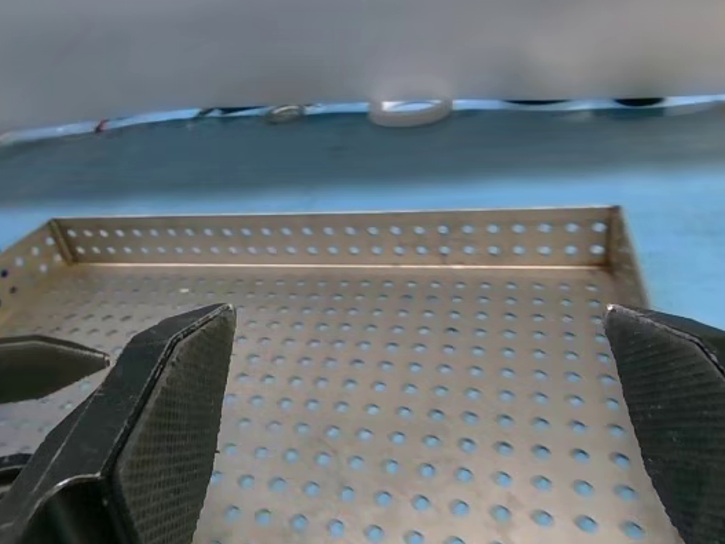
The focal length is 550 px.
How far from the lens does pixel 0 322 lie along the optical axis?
36.2cm

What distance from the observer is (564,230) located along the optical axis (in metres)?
0.313

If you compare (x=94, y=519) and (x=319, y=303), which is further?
(x=319, y=303)

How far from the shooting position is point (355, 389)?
0.877 ft

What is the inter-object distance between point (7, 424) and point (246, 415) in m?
0.130

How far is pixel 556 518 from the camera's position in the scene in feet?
0.638

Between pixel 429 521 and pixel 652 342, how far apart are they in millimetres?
143

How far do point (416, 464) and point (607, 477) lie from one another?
0.073 meters

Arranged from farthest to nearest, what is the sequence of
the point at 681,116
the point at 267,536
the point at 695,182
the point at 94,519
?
the point at 681,116 > the point at 695,182 > the point at 267,536 > the point at 94,519

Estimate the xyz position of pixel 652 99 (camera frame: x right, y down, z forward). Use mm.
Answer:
(295, -175, 551)

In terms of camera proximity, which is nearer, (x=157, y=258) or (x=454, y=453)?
(x=454, y=453)

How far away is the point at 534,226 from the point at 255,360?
6.97 inches

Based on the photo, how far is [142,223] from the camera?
387mm

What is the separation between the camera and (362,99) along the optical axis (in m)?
0.642

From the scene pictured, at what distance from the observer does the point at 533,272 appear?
12.80 inches

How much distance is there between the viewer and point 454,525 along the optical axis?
0.200m

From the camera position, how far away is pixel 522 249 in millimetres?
326

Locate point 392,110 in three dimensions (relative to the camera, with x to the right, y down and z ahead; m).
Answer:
(0.033, -0.179, 0.603)

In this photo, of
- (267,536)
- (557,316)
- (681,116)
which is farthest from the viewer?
(681,116)

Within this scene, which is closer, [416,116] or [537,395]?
[537,395]

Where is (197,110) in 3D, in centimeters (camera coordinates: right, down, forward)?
(-22.5, -21.9, 73.4)

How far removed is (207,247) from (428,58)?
1.148ft

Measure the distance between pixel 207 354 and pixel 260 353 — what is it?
0.220 m
